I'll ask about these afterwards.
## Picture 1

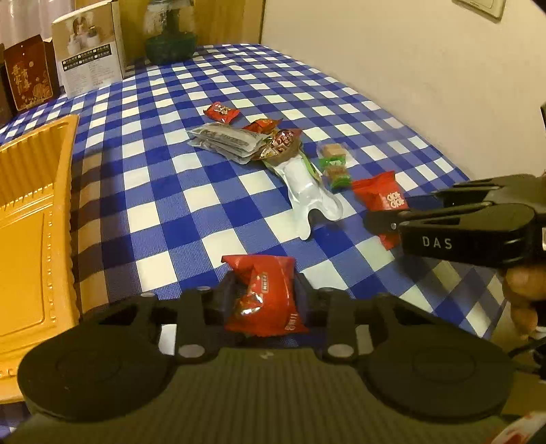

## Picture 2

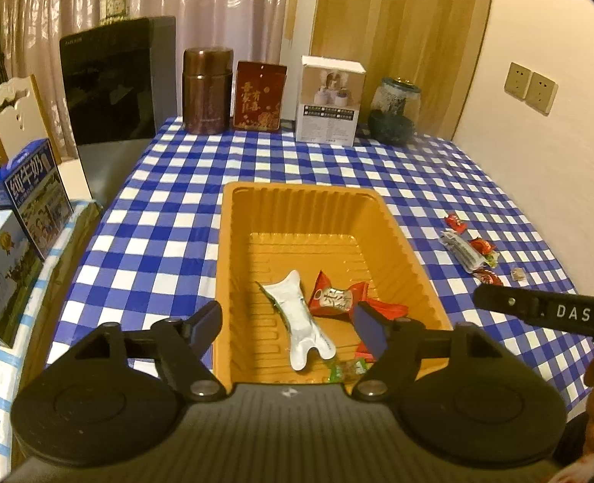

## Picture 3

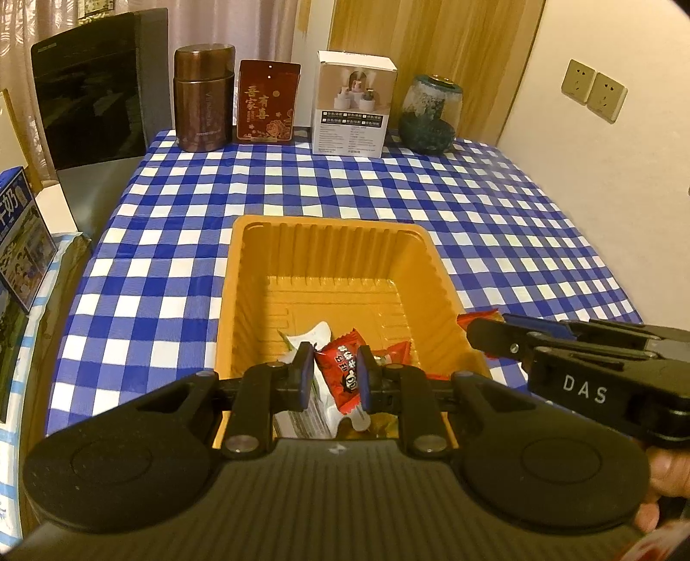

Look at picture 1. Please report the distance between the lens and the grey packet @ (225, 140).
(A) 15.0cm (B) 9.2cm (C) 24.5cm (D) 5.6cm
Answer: C
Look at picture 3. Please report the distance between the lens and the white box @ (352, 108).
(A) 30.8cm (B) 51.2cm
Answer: B
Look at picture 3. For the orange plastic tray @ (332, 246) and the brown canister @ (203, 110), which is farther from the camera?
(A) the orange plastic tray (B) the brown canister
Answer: B
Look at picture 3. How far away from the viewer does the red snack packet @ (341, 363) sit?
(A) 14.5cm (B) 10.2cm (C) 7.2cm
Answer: A
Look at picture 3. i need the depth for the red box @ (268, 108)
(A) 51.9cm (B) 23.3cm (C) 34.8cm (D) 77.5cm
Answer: A
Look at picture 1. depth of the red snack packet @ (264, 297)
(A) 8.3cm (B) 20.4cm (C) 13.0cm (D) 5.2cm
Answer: C
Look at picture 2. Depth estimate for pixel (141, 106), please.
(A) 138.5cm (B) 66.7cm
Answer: B
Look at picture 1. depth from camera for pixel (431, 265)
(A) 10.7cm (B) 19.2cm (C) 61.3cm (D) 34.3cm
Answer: B
